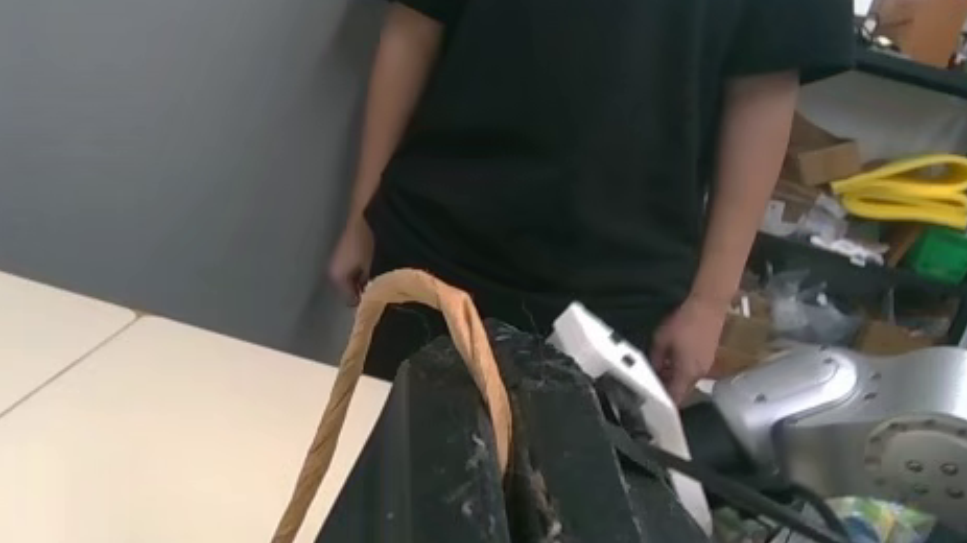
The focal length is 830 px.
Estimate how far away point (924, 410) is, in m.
0.306
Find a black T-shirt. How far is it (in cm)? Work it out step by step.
Location: (600, 42)
Endpoints: (441, 59), (851, 59)
Apparent size = 851 - 441 = 410 px
True size ~ 43.4 cm
Distance = focal length * true size / apparent size = 830 * 43.4 / 410 = 87.9 cm
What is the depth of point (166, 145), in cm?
88.4
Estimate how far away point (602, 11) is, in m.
0.836
